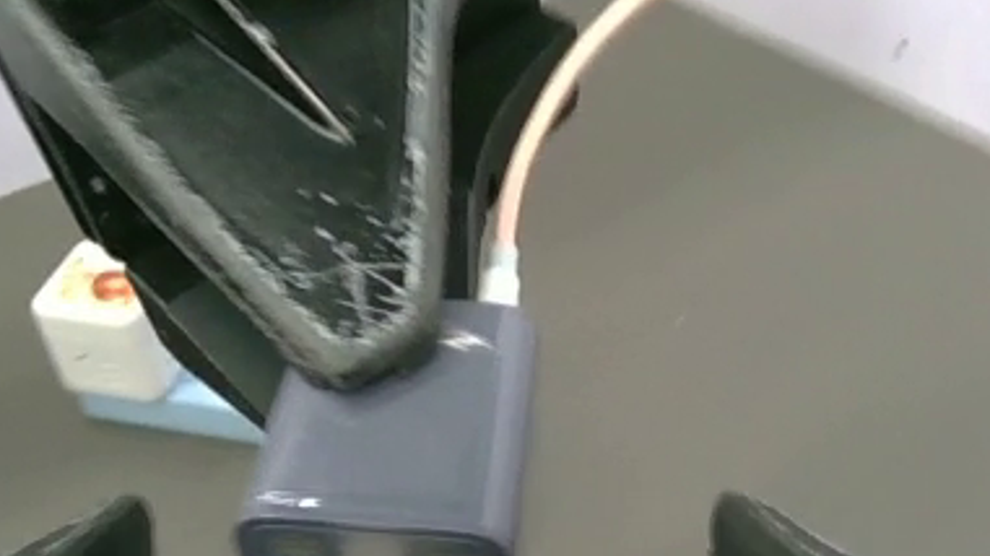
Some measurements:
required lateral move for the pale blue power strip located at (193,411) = Left
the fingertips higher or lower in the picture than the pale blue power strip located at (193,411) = Lower
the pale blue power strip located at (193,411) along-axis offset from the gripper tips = 234 mm
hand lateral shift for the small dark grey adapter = 4 mm to the left
